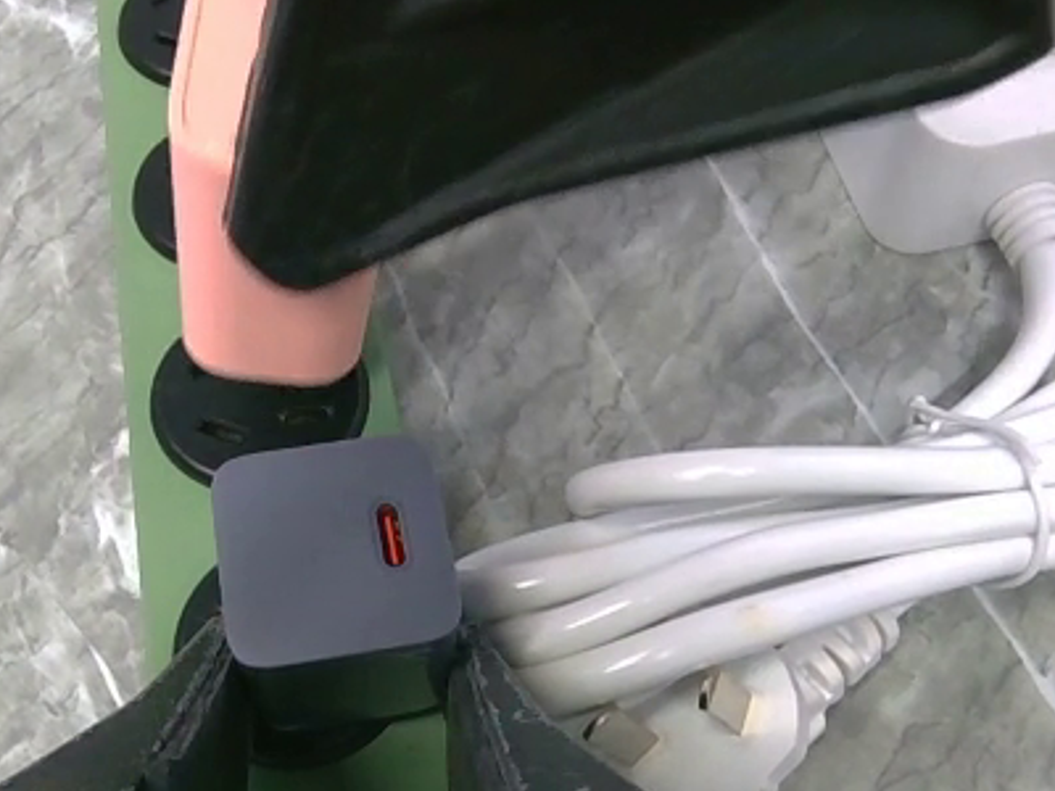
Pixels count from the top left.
teleop here, will the grey adapter fit between the pads at 15 millimeters open? Return a boolean.
False
Depth estimate for the grey adapter, please.
Approximately 123 millimeters.
